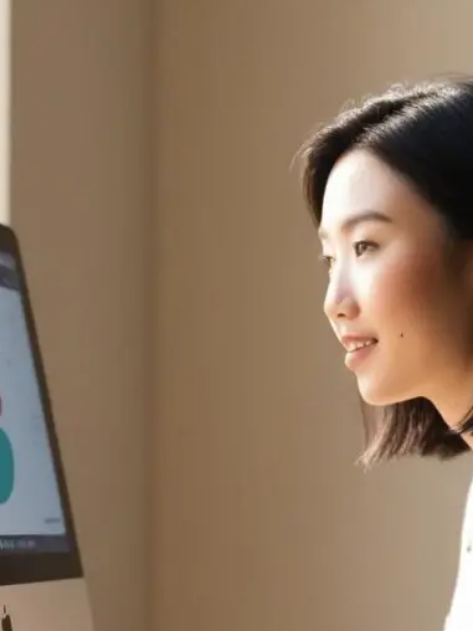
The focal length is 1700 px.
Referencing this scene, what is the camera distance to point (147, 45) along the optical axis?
2.48m

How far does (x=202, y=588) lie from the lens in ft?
7.89

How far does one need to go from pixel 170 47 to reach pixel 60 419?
2.04 ft

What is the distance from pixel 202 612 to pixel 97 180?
0.63 metres

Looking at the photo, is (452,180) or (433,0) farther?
(433,0)

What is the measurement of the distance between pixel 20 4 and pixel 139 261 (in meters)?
0.48

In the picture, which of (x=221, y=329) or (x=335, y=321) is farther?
(x=221, y=329)

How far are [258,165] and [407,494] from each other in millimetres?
510

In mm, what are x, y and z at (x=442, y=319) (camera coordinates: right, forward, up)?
(156, 1294, -4)

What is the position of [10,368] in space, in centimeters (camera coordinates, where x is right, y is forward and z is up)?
(-19, 144, -4)

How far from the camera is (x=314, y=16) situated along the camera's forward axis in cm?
242

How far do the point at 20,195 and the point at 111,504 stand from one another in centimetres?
47

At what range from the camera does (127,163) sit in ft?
7.89

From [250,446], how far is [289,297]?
0.71 feet

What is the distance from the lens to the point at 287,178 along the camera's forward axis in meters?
2.42

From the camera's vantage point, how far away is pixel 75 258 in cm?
223

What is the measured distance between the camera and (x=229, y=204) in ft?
8.02

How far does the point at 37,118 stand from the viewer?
213 centimetres

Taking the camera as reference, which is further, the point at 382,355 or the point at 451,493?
the point at 451,493

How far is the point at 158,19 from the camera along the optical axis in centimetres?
250

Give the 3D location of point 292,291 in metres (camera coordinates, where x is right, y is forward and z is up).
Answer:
(0.08, 2.40, 0.03)
